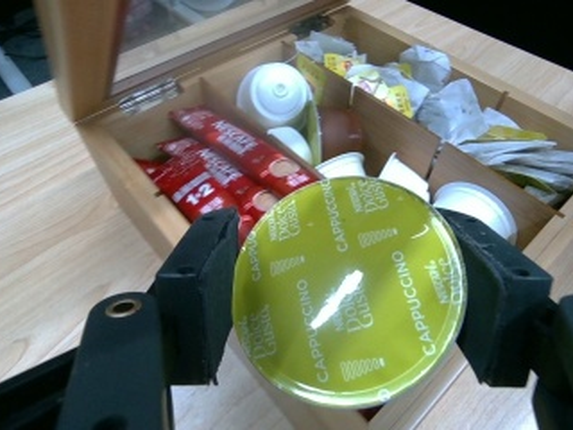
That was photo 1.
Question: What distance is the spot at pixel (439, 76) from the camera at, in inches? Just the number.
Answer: 10

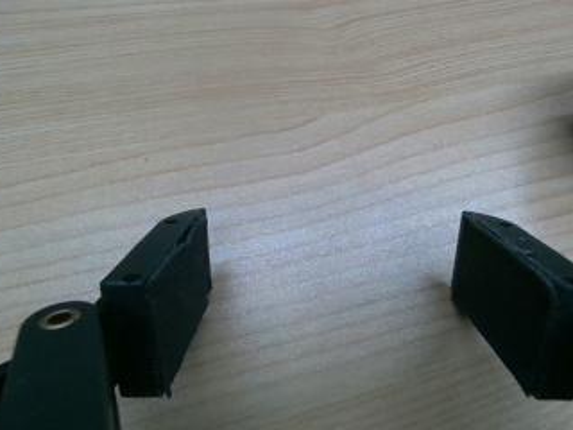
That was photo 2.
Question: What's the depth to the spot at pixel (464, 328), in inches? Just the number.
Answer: 4

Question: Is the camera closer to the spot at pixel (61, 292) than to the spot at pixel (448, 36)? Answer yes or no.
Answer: yes

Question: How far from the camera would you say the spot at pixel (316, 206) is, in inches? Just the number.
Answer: 5

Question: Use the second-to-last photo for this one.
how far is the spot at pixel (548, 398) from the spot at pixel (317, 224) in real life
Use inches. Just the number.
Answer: 2

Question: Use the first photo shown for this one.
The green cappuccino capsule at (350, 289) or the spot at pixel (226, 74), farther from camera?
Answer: spot at pixel (226, 74)

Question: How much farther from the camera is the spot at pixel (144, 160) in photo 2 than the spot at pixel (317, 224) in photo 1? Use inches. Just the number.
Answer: 2

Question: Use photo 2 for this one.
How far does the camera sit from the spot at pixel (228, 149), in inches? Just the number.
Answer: 5

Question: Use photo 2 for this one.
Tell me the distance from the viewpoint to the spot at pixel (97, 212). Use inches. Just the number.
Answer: 5

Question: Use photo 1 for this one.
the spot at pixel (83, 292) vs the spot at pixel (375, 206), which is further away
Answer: spot at pixel (83, 292)

